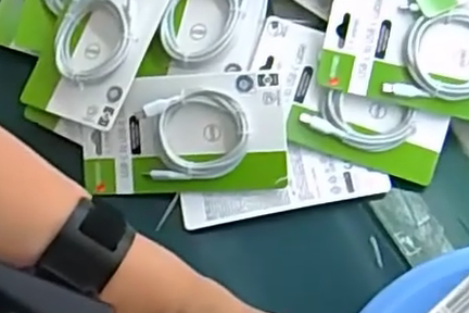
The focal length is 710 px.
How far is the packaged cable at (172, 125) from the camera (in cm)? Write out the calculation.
Endpoints: (82, 143), (286, 136)
Actual size ~ 17.5 cm
Apparent size = sqrt((286 - 82)**2 + (143 - 136)**2) = 204 px
Distance from the camera = focal length * actual size / apparent size = 710 * 17.5 / 204 = 60.9 cm
